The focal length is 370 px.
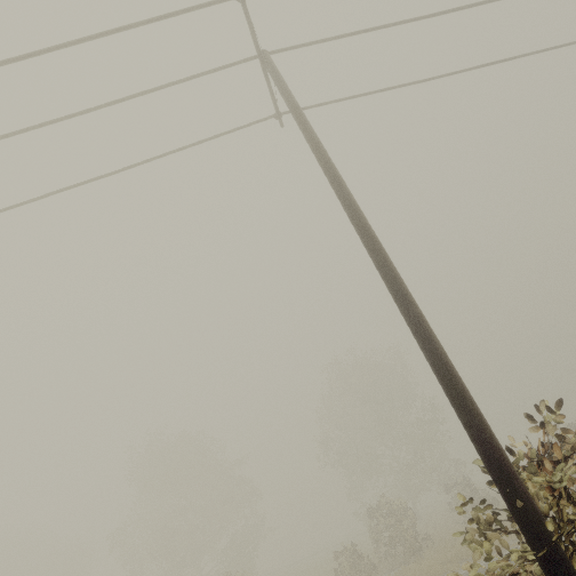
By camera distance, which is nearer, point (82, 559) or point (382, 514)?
point (382, 514)

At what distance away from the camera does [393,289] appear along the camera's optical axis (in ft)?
16.1

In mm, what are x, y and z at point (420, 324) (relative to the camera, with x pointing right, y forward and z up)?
(1709, 4562, -464)

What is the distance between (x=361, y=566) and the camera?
65.1 ft

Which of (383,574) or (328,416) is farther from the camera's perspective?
(328,416)

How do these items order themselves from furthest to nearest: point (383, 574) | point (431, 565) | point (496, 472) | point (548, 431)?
point (383, 574) > point (431, 565) > point (548, 431) > point (496, 472)

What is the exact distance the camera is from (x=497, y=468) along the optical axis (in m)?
3.64

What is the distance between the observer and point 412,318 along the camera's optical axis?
4.64 meters

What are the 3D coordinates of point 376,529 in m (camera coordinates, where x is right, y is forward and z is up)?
(5.51, 21.64, -14.85)

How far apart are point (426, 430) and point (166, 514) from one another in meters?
28.2

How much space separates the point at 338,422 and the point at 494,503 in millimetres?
18213

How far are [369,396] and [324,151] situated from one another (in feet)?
105

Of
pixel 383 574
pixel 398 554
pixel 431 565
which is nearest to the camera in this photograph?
pixel 431 565

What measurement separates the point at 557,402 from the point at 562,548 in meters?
1.58

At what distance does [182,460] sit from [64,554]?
23406 mm

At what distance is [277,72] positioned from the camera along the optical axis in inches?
309

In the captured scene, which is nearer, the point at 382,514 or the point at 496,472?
the point at 496,472

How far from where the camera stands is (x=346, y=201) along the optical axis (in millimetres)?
5789
